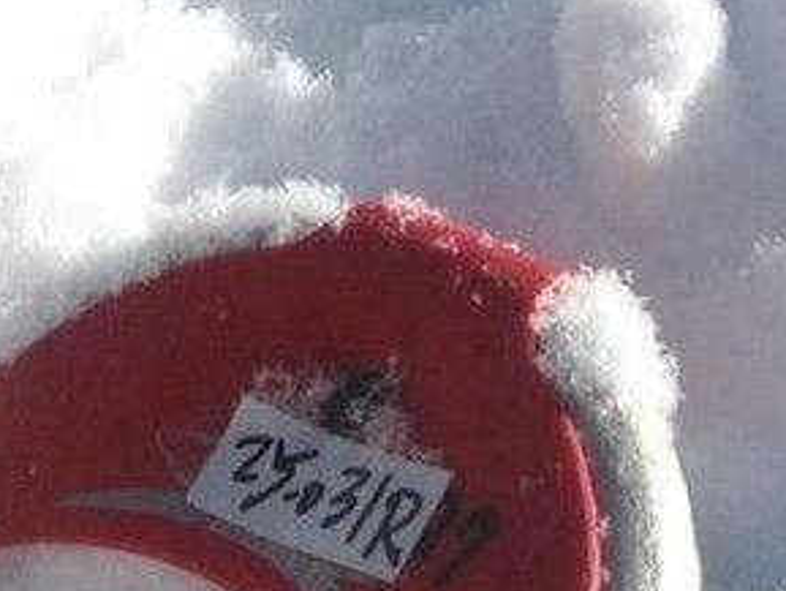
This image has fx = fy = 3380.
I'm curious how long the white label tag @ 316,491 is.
That's around 53mm.
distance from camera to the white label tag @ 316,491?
774mm or so.
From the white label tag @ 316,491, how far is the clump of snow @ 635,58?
Around 136mm.
